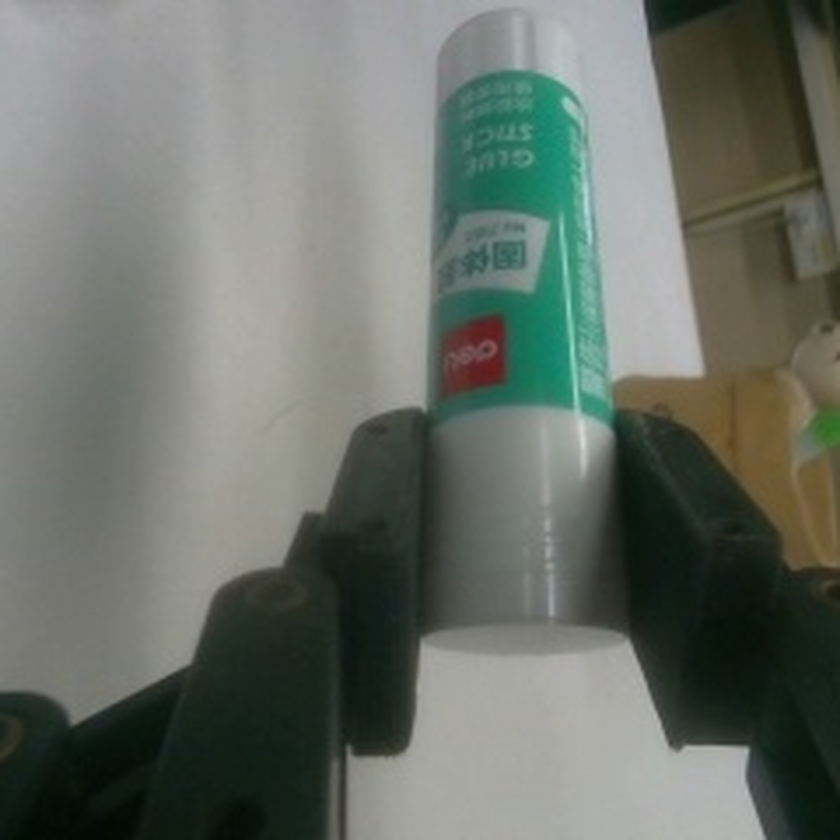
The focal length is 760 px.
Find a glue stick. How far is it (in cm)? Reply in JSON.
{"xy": [526, 593], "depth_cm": 7.1}
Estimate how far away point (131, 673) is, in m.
0.124
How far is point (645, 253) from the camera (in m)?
0.429
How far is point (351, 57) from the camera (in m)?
0.214
